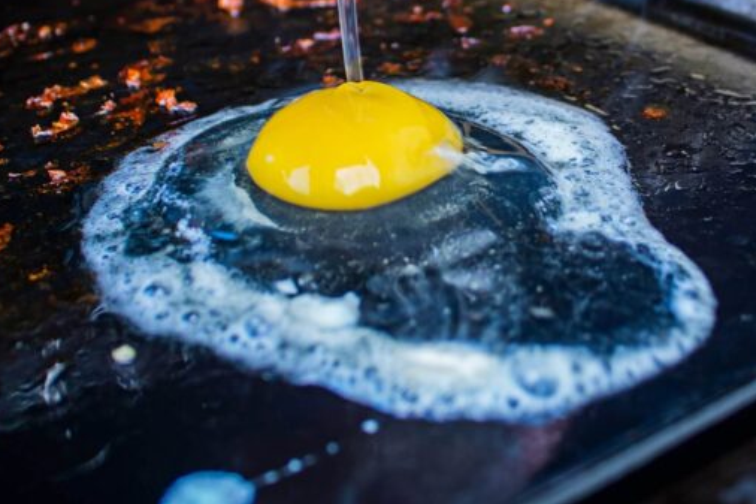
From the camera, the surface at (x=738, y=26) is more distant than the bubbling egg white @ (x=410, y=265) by 91 millimetres.
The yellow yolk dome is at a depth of 278 millimetres.
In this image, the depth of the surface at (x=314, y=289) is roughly 256 millimetres.
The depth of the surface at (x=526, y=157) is 293 millimetres.
